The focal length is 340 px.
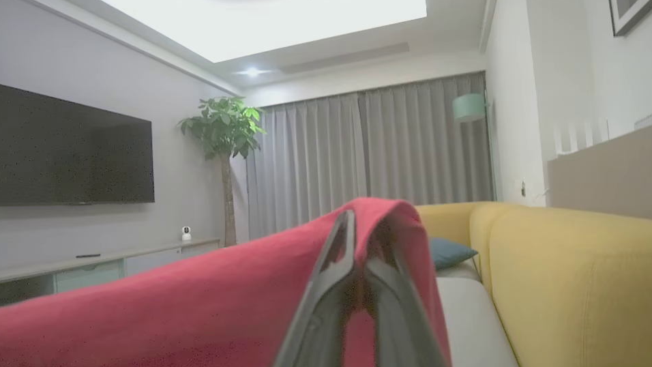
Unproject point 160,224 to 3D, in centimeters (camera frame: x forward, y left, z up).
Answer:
(312.6, 147.1, -37.1)

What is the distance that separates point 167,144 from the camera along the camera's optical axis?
3.31m

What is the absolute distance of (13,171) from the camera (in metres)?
2.08

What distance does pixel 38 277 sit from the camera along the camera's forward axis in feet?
6.43

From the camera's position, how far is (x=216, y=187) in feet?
12.75

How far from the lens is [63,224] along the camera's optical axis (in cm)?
236.8

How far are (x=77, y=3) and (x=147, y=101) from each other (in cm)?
85.6

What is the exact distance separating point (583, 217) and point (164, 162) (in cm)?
328.9

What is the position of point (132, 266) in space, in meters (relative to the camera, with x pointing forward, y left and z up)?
(2.449, 1.350, -0.583)

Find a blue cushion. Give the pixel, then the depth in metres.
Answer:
[448, 252], 1.743 metres

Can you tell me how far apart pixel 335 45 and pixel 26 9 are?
96.41 inches

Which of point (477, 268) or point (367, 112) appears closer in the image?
point (477, 268)

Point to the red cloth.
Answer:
(124,338)

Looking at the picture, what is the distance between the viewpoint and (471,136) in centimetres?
359.3

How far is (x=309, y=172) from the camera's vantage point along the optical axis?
4.24 meters

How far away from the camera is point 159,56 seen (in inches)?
129.97

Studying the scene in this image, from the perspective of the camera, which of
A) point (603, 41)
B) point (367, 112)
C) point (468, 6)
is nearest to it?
point (603, 41)

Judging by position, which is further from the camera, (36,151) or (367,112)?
(367,112)

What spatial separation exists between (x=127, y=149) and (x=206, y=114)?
100.0cm
